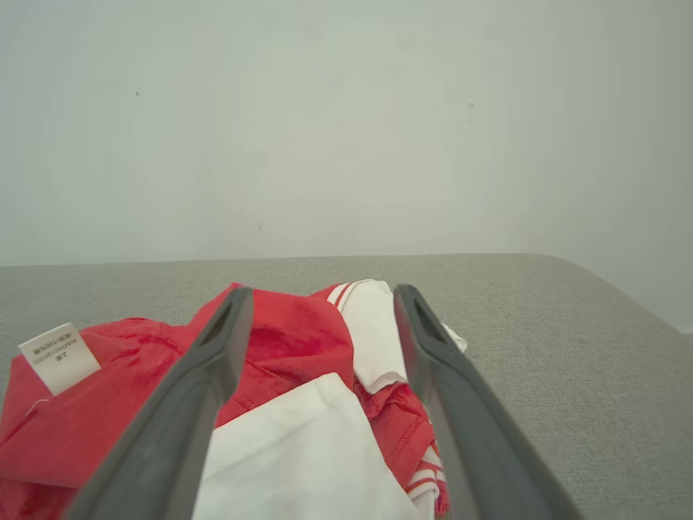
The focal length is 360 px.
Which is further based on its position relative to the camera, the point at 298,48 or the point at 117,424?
the point at 298,48

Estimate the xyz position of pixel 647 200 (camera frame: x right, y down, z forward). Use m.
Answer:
(0.577, -0.114, 0.691)

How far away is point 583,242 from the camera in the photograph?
28.31 inches

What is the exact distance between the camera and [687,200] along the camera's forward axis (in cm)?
69.0

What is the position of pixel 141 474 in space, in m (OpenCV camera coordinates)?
(-0.034, 0.035, 0.054)

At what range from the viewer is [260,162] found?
65.9cm

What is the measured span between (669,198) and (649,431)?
0.659 meters

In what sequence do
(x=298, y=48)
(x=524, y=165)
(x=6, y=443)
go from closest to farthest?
(x=6, y=443)
(x=298, y=48)
(x=524, y=165)

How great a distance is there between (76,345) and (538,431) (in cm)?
29.4

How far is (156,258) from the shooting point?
715 millimetres

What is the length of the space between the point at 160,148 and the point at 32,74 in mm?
244

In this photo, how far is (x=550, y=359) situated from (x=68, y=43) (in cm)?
83.0

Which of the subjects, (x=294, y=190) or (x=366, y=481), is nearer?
(x=366, y=481)

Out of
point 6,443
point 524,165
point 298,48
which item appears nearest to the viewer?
point 6,443

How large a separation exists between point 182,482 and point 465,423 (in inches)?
2.14

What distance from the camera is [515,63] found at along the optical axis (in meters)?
0.612

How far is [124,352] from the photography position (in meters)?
0.214

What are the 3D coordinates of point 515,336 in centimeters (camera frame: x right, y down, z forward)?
(15.7, 7.1, 32.9)

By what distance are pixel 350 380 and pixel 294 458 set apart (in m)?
0.058

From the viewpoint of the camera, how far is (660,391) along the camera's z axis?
0.880 ft

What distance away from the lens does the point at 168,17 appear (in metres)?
0.579

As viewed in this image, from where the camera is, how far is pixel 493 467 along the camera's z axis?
0.060 meters

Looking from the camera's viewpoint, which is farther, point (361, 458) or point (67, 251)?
point (67, 251)
